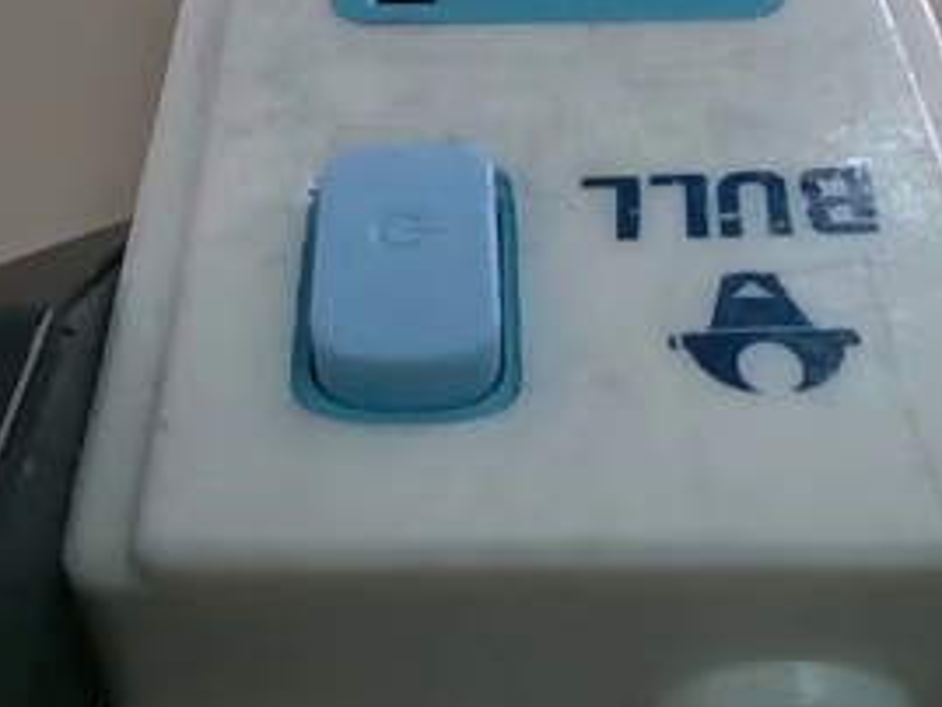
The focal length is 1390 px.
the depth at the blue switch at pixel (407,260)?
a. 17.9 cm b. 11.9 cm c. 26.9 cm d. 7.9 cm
d
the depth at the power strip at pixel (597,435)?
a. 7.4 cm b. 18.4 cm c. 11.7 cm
a
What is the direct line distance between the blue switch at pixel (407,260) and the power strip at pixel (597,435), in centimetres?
1.4 cm.
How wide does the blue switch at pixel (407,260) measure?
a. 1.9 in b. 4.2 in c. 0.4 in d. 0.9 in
c
